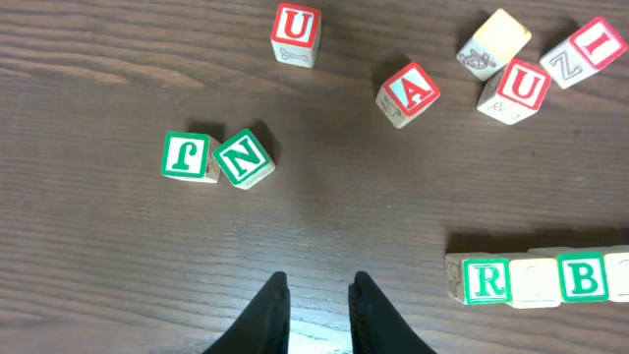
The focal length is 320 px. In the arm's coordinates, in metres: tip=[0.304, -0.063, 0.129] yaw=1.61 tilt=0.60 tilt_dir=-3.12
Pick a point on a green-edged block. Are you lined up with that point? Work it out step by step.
Green-edged block: at (582, 265)
Where the gripper would land, going straight down: (312, 250)
Gap right in the image ≈ 0.171 m
Gap up in the image ≈ -0.005 m
Image right, in the arm's axes = (cos(yaw), sin(yaw)) = (cos(1.61), sin(1.61)) = (-0.039, 0.999)
Image up, in the arm's axes = (-sin(yaw), cos(yaw)) = (-0.999, -0.039)
Move = gap right × image right + gap up × image up = 0.171 × (-0.039, 0.999) + (-0.005) × (-0.999, -0.039) = (-0.002, 0.171) m
Target = tip + move = (0.304, -0.063) + (-0.002, 0.171) = (0.302, 0.108) m
Distance to move = √((-0.002)² + 0.171²) = 0.171 m
Lined up (within 0.02 m)? 0.171 ≥ 0.02, so no
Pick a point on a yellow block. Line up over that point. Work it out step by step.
Yellow block: at (503, 35)
Where the gripper would land, going straight down: (312, 250)
Gap right in the image ≈ 0.130 m
Gap up in the image ≈ 0.149 m
Image right, in the arm's axes = (cos(yaw), sin(yaw)) = (cos(1.61), sin(1.61)) = (-0.039, 0.999)
Image up, in the arm's axes = (-sin(yaw), cos(yaw)) = (-0.999, -0.039)
Move = gap right × image right + gap up × image up = 0.130 × (-0.039, 0.999) + 0.149 × (-0.999, -0.039) = (-0.154, 0.124) m
Target = tip + move = (0.304, -0.063) + (-0.154, 0.124) = (0.150, 0.061) m
Distance to move = √((-0.154)² + 0.124²) = 0.198 m
Lined up before moving (within 0.02 m)? 0.198 ≥ 0.02, so no
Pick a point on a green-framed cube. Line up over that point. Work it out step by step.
Green-framed cube: at (246, 162)
Where the gripper would land, going straight down: (312, 250)
Gap right in the image ≈ -0.045 m
Gap up in the image ≈ 0.059 m
Image right, in the arm's axes = (cos(yaw), sin(yaw)) = (cos(1.61), sin(1.61)) = (-0.039, 0.999)
Image up, in the arm's axes = (-sin(yaw), cos(yaw)) = (-0.999, -0.039)
Move = gap right × image right + gap up × image up = -0.045 × (-0.039, 0.999) + 0.059 × (-0.999, -0.039) = (-0.057, -0.047) m
Target = tip + move = (0.304, -0.063) + (-0.057, -0.047) = (0.247, -0.110) m
Distance to move = √((-0.057)² + (-0.047)²) = 0.074 m
Lined up before moving (within 0.02 m)? 0.074 ≥ 0.02, so no
